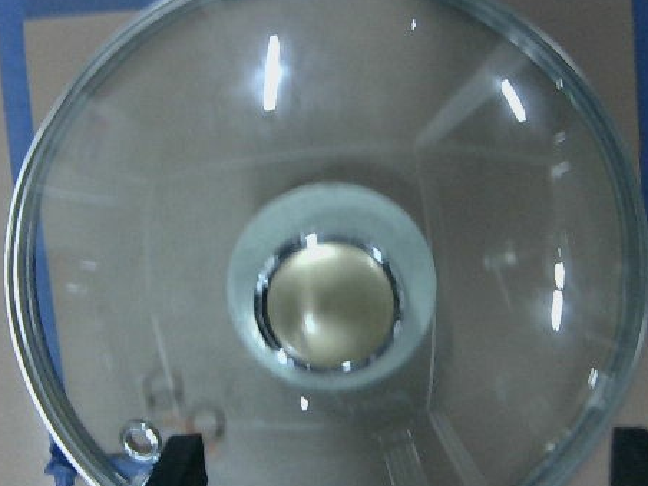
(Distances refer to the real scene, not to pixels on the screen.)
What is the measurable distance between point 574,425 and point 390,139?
135mm

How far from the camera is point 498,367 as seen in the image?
0.858ft

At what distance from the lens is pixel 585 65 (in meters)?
0.245

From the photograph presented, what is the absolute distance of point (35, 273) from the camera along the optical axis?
26.1 centimetres

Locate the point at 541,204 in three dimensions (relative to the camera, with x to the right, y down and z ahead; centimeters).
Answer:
(8.4, -1.5, 25.3)

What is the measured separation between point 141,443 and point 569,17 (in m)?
0.234

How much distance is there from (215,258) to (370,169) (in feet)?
0.226

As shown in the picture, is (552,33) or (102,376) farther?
(102,376)

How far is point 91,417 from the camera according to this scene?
268 mm

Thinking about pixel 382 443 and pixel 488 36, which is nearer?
pixel 488 36

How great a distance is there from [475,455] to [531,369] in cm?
4.1

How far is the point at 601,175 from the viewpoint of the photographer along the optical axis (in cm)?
25.1

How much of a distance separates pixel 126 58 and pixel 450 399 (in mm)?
181

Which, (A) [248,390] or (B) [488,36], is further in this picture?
(A) [248,390]

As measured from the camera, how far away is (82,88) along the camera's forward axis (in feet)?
0.816

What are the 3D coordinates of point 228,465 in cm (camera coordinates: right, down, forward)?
(-3.7, 8.8, 26.9)

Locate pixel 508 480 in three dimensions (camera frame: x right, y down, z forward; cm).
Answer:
(7.4, 9.5, 26.7)

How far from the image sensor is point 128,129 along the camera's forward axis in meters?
0.252

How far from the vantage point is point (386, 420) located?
265 mm

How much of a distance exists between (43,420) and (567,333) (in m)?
0.206

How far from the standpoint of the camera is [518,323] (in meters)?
0.259
